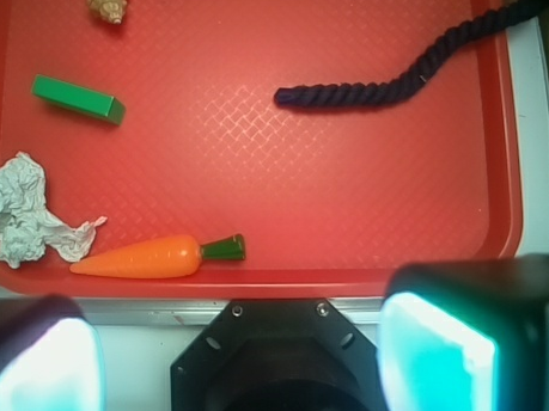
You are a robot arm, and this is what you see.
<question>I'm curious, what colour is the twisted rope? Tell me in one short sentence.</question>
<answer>The rope is a very dark navy or black.</answer>
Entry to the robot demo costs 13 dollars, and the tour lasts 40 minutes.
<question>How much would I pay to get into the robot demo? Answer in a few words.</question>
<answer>13 dollars</answer>
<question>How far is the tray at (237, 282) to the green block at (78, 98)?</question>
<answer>~171 millimeters</answer>
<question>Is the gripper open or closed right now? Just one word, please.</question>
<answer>Open</answer>
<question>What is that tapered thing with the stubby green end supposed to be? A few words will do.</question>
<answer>A toy carrot</answer>
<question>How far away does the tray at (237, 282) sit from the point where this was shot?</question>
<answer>~280 millimeters</answer>
